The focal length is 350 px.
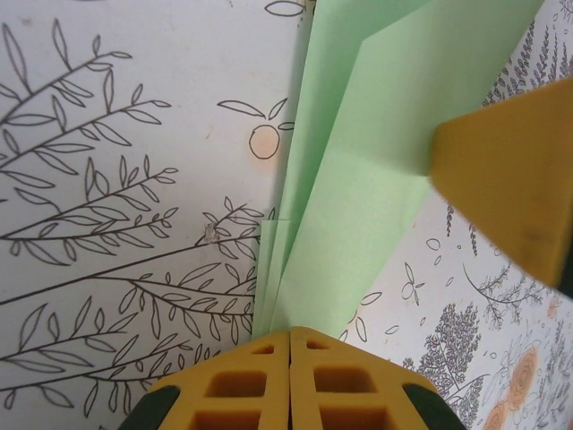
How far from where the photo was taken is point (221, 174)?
0.08 m

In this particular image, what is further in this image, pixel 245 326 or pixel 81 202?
pixel 245 326

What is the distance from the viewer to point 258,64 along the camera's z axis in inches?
3.10

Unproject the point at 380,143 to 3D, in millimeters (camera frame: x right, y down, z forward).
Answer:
(25, -18, 91)

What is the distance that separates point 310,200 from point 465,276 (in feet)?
0.33

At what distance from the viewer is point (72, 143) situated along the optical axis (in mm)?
60

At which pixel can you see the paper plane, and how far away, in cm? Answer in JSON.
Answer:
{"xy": [358, 171], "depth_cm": 9.1}

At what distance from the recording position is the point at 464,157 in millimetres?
75

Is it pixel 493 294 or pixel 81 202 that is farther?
pixel 493 294

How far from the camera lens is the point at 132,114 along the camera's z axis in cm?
6.5

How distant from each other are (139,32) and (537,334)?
0.27m

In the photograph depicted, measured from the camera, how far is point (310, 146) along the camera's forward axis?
0.287ft

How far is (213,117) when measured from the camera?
0.244ft

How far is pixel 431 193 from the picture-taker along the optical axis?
12.7 centimetres

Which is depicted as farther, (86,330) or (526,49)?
(526,49)

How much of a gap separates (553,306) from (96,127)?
11.38 inches

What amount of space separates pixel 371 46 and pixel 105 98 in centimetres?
6.1

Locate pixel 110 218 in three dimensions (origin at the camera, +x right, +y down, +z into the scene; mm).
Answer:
(-32, 1, 65)
